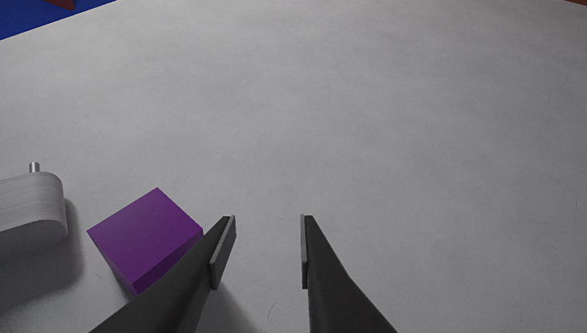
Depth estimate for the charger at (x=12, y=217), please. (Unit: cm) A rough figure will do. 15
Estimate the camera's range to the point at (x=218, y=140). (Unit: cm) A rough figure will do. 22
So how far away from us is the block at (x=145, y=239) in this picture in cm? A rough figure will do. 13
How far would I have to move to get from the point at (x=308, y=52) to the block at (x=145, y=239) in a straight line in cm? A rough figure will do. 26
